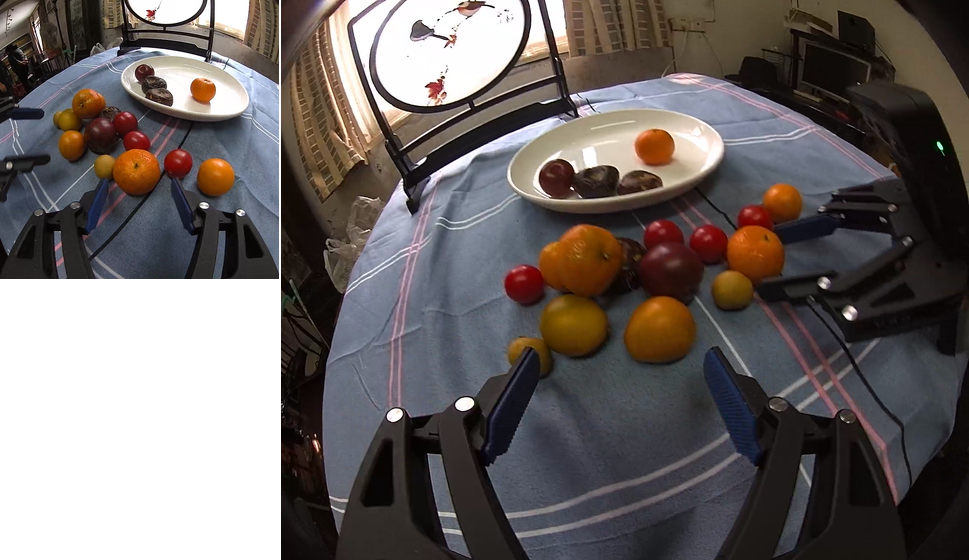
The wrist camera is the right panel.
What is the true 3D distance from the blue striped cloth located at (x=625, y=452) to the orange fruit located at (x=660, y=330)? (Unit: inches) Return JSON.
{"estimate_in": 3}
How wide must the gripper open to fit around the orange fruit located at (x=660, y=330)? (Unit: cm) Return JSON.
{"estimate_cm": 4}
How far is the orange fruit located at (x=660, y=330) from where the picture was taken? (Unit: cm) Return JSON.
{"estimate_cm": 14}
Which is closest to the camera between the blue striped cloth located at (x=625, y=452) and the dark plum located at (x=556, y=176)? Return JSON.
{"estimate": "blue striped cloth"}
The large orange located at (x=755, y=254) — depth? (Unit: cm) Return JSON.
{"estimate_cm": 16}
